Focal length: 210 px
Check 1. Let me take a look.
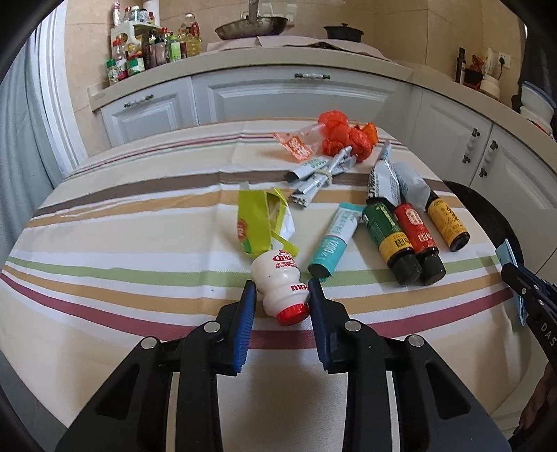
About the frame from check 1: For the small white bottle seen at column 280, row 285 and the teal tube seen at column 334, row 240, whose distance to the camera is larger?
The teal tube.
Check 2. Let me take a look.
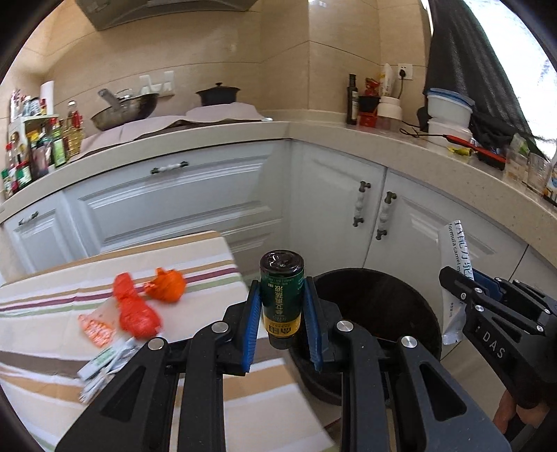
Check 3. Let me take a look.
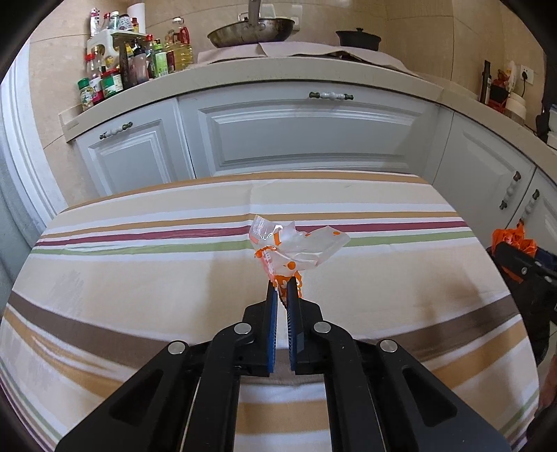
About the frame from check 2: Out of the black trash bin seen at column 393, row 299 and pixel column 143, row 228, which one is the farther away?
Pixel column 143, row 228.
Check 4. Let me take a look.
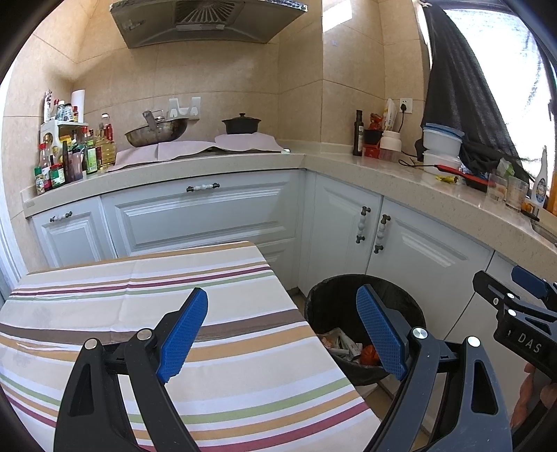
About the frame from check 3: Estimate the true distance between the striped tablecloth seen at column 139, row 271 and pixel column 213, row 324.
Approximately 103mm.
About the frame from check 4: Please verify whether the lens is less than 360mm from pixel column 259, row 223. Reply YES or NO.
NO.
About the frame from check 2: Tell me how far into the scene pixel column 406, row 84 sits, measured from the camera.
Approximately 677mm.
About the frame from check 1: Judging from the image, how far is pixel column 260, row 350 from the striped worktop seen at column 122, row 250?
Approximately 150mm.
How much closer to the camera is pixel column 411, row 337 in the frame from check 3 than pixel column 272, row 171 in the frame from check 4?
664mm.
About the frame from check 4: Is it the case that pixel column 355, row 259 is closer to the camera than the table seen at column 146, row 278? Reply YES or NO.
NO.
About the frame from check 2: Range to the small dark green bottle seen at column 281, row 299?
Approximately 104mm.
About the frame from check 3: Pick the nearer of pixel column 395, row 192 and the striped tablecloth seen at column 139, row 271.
The striped tablecloth seen at column 139, row 271.
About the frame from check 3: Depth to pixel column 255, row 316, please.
Approximately 88mm.
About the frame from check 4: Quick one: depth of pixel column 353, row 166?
Approximately 578mm.
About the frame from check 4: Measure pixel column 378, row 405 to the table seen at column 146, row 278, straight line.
Approximately 881mm.
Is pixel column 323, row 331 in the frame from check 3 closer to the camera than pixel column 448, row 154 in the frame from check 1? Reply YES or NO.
YES.
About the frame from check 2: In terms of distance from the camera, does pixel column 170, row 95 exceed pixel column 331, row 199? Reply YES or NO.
YES.
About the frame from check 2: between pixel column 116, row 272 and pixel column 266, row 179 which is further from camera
Pixel column 266, row 179.
